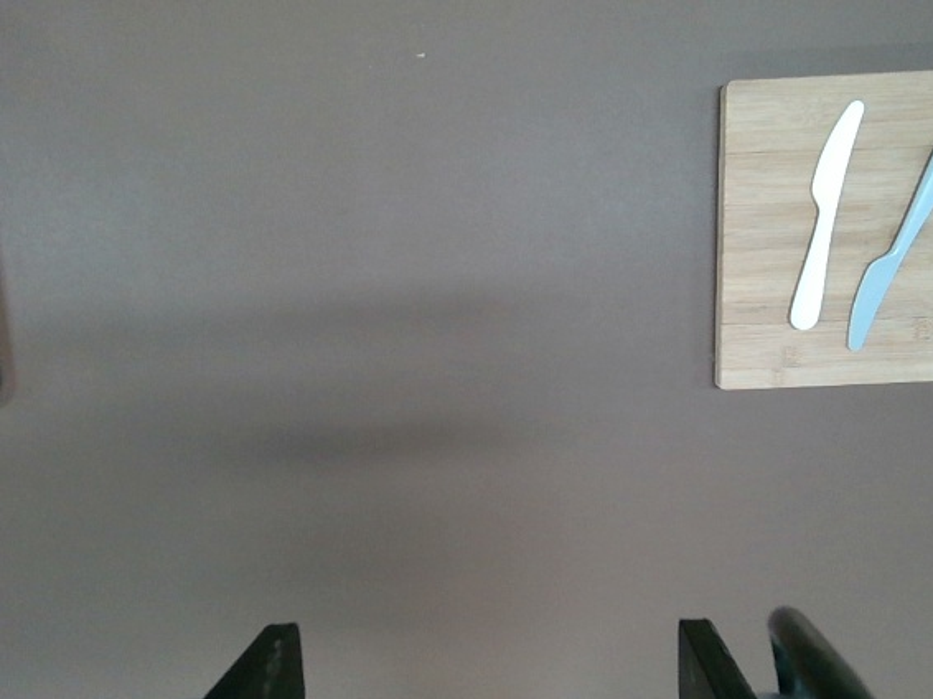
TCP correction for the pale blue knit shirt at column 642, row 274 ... not in the image
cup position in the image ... cup not visible
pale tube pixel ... not found
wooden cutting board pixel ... column 759, row 231
